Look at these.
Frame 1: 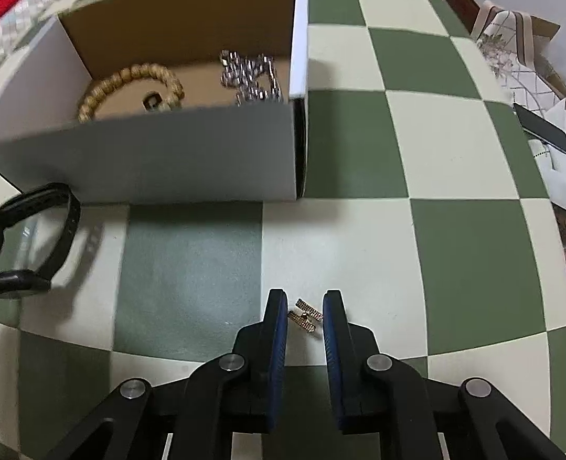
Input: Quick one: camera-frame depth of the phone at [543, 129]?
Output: Roughly 45.9 centimeters from the viewpoint.
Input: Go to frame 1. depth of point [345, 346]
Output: 8.1 centimeters or so.
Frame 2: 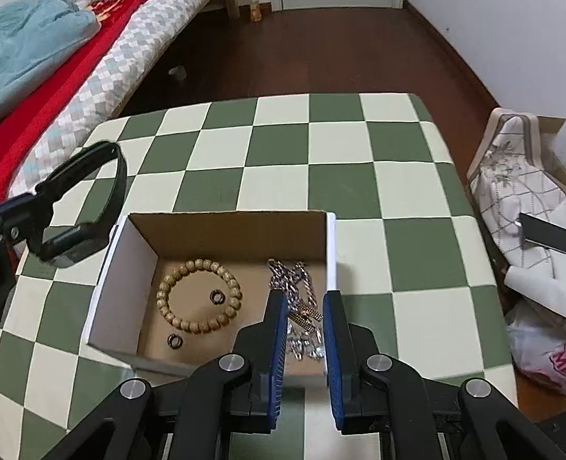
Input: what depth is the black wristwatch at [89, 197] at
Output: Somewhere near 39.1 centimeters.
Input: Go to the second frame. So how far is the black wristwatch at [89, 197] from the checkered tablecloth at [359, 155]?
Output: roughly 36.4 centimeters
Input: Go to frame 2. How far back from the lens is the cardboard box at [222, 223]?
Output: Roughly 26.2 centimeters from the viewpoint.
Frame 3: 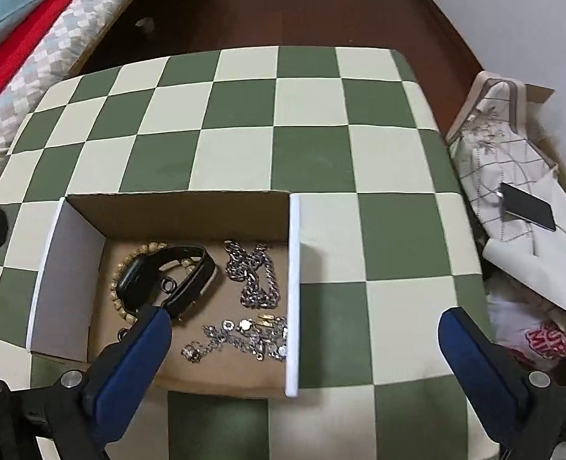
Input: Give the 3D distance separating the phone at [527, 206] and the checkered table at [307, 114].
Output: 52.6 centimeters
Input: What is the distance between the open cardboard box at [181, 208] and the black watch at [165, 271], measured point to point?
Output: Estimated: 6.7 centimeters.
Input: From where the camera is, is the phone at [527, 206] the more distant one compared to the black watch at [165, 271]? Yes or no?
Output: yes
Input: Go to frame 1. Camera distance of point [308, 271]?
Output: About 15.0 centimeters.
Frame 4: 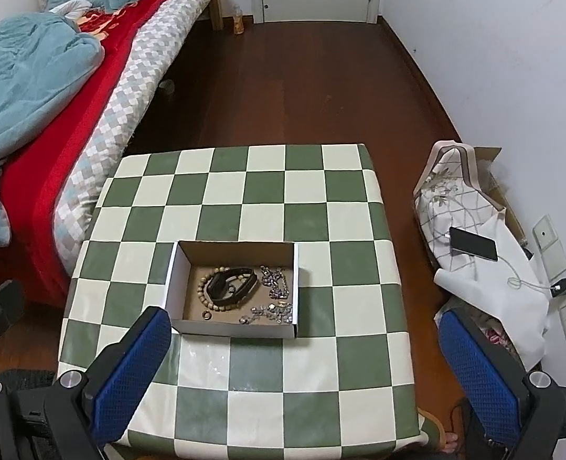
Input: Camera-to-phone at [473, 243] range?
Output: That's 78.4 centimeters.
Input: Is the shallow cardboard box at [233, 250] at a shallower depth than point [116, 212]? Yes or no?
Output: yes
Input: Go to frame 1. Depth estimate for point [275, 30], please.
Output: Point [275, 30] sits about 18.6 centimeters away.
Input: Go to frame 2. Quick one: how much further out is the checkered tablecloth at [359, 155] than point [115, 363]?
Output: My estimate is 11.1 centimeters.
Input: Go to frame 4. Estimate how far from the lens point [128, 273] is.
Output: Looks like 51.9 centimeters.
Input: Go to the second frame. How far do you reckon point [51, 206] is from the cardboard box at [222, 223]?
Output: ~13.9 centimeters
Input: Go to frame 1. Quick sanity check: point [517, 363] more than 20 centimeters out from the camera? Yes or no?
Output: no
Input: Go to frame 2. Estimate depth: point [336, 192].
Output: Looks like 34.4 centimeters.
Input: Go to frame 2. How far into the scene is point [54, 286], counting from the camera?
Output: Point [54, 286] sits about 31.5 centimeters away.
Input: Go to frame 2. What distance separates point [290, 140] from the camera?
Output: That's 40.1 centimeters.
